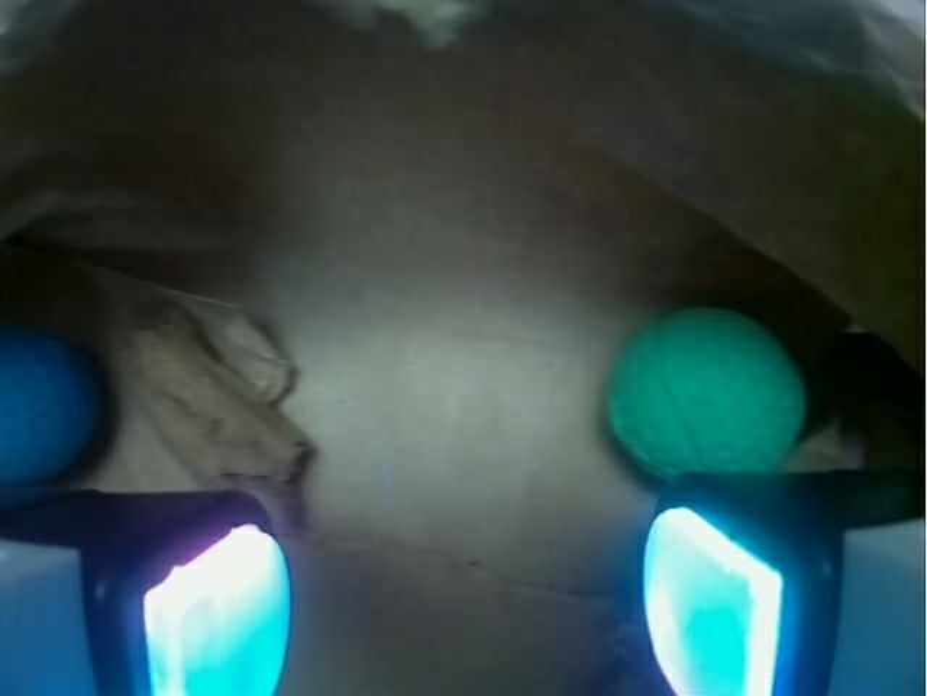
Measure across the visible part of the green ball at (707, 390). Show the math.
Actual size ≈ 4.1 cm
Edges: (603, 397), (806, 385)
Apparent size = √((806 − 603)² + (397 − 385)²) = 203 px
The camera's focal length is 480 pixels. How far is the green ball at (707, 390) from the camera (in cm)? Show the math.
Depth = focal length × actual size ÷ apparent size = 480 × 4.1 ÷ 203 = 9.7 cm
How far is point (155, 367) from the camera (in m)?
0.11
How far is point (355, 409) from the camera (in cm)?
13.0
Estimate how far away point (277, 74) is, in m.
0.09
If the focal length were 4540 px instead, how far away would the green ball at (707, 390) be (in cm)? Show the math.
Depth = focal length × actual size ÷ apparent size = 4540 × 4.1 ÷ 203 = 91.7 cm
